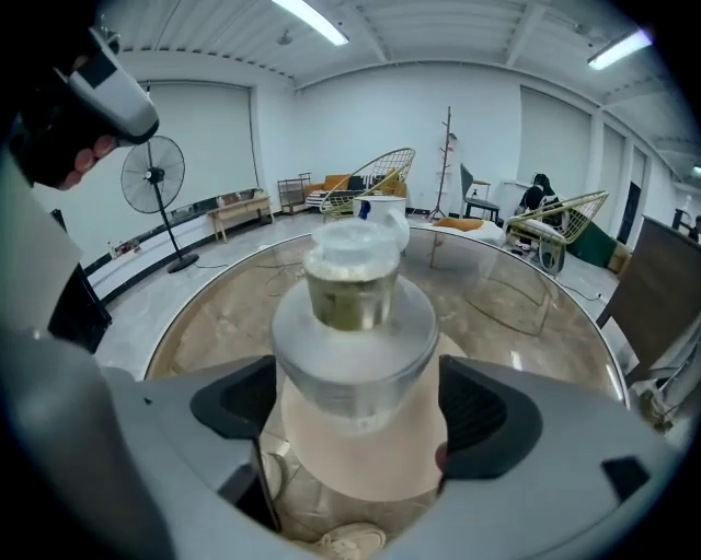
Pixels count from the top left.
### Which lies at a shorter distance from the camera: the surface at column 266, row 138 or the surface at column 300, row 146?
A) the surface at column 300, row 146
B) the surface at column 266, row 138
B

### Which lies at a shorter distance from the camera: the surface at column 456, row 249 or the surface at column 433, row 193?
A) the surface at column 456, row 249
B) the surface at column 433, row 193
A

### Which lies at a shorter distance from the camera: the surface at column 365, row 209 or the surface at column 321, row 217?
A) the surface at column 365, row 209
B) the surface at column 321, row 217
A

